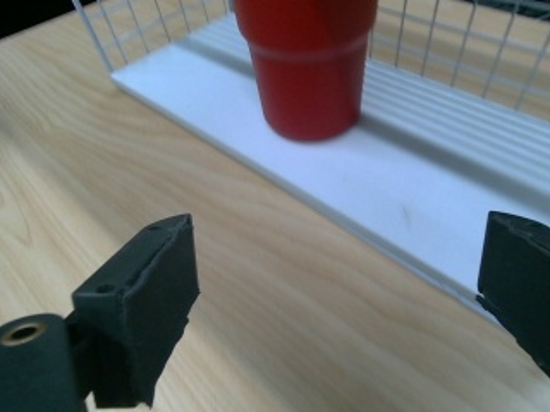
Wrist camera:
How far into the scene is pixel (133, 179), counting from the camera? 11.6 inches
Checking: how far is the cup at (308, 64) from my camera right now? 9.0 inches
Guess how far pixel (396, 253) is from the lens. 8.9 inches
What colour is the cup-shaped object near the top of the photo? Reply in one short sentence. The cup-shaped object is red.
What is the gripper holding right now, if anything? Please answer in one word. Nothing
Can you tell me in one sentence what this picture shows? A dark, open gripper is over a light wood-grain surface, facing a red cup-shaped object that stands on a white base with thin wire sides.
